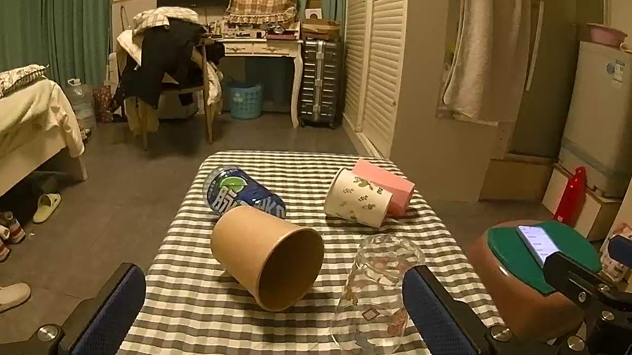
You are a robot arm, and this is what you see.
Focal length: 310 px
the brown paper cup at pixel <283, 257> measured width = 7.3 cm
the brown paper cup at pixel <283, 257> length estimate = 11.4 cm
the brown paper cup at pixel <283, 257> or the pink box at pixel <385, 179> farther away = the pink box
